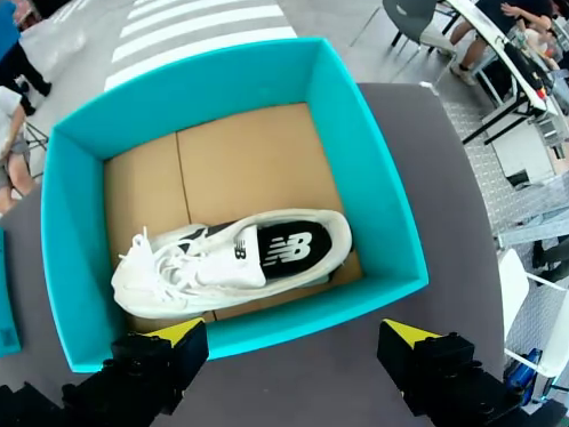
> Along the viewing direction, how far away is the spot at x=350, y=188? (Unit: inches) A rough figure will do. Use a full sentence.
The depth of the spot at x=350, y=188 is 12 inches.
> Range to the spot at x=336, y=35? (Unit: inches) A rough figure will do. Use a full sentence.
From the look of it, the spot at x=336, y=35 is 59 inches from the camera.
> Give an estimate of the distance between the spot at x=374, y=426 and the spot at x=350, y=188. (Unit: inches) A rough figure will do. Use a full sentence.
As the crow flies, the spot at x=374, y=426 to the spot at x=350, y=188 is 15 inches.
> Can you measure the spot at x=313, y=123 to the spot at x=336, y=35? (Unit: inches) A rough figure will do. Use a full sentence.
The Euclidean distance from the spot at x=313, y=123 to the spot at x=336, y=35 measures 69 inches.
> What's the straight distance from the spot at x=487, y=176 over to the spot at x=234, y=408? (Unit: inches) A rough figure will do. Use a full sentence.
The 3D distance between the spot at x=487, y=176 and the spot at x=234, y=408 comes to 78 inches.
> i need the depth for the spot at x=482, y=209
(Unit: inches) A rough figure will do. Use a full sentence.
In this image, the depth of the spot at x=482, y=209 is roughly 14 inches.
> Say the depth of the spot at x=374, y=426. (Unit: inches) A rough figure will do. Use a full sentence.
The distance between the lens and the spot at x=374, y=426 is 10 inches.
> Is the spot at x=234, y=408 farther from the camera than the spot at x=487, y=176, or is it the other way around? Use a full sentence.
Of the spot at x=234, y=408 and the spot at x=487, y=176, the more distant from the viewpoint is the spot at x=487, y=176.
